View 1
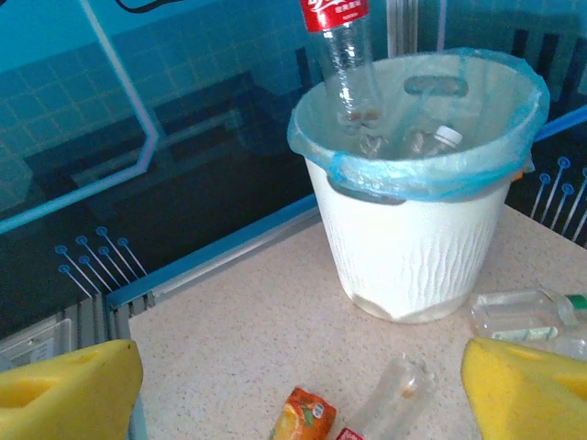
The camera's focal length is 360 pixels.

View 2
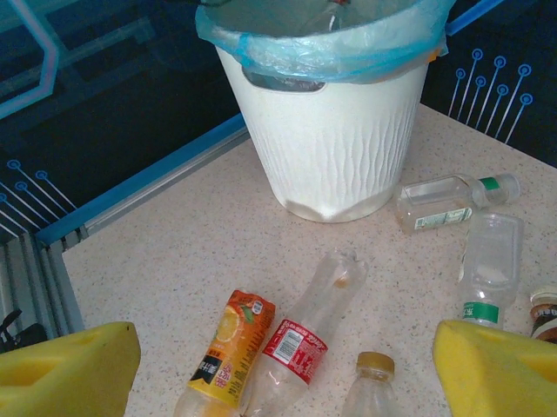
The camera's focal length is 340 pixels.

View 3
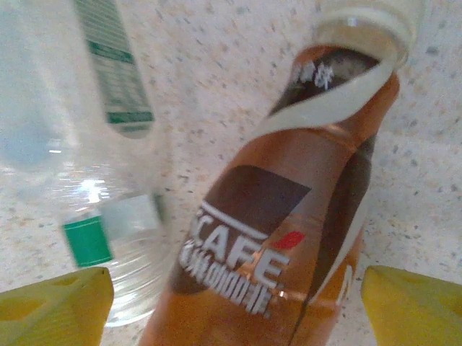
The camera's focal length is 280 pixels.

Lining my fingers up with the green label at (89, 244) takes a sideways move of 58 mm left.
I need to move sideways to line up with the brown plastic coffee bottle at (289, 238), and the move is 14 mm right.
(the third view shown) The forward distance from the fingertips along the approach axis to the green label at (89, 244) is 19 mm.
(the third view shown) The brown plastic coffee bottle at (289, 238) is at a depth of 76 mm.
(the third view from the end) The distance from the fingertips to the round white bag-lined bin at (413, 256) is 346 mm.
